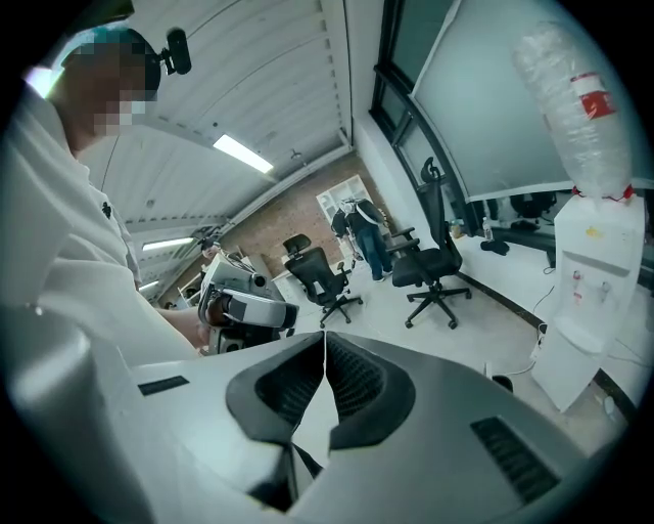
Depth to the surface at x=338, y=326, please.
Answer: 1.79 meters
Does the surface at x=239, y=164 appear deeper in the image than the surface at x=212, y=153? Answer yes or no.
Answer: Yes
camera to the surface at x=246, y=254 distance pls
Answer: 3.85 meters
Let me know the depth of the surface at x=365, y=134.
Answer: 2.05 meters
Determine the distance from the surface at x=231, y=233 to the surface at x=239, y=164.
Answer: 2.19 meters
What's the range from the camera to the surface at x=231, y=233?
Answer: 3.78 meters
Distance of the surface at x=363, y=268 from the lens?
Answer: 3.06 meters
